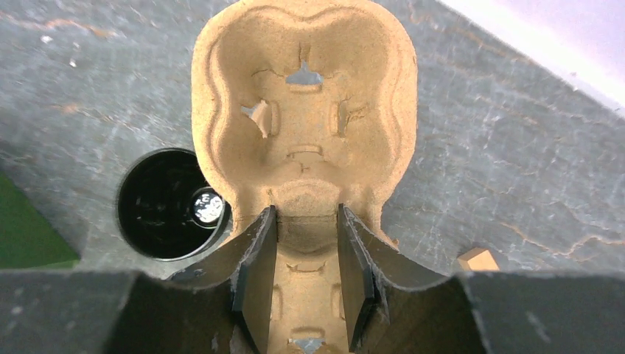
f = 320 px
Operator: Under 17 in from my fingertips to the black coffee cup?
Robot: Yes.
